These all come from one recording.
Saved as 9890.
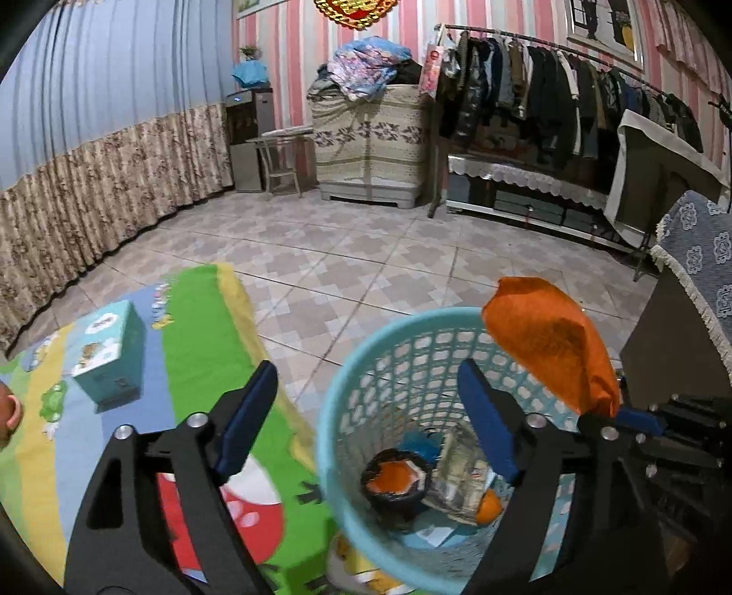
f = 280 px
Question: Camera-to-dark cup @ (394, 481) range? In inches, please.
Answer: About 9.7 in.

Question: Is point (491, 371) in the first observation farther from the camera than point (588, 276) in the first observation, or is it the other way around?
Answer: Point (588, 276) in the first observation.

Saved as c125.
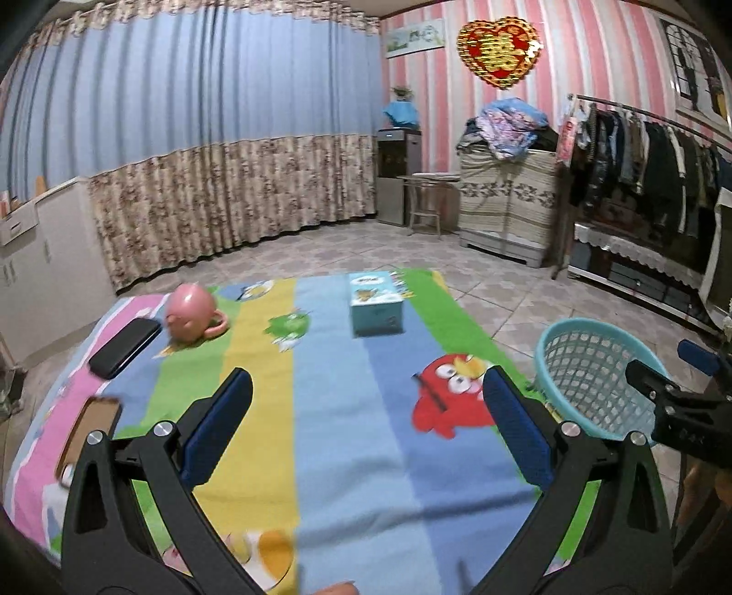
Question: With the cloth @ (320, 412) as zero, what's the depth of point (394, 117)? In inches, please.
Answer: About 86.8 in.

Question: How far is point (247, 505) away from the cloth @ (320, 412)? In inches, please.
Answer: About 4.9 in.

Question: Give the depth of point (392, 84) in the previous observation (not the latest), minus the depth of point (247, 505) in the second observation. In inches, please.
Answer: 49.7 in.

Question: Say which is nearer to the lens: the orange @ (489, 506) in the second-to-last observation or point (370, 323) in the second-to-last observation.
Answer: The orange @ (489, 506) in the second-to-last observation.

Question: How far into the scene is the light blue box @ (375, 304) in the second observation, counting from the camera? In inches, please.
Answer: About 14.9 in.

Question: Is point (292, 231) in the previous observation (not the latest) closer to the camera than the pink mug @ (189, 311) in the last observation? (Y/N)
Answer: N.

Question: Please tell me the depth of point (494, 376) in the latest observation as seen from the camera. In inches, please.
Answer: About 3.8 in.

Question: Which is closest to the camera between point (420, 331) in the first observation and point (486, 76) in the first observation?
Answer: Point (420, 331) in the first observation.

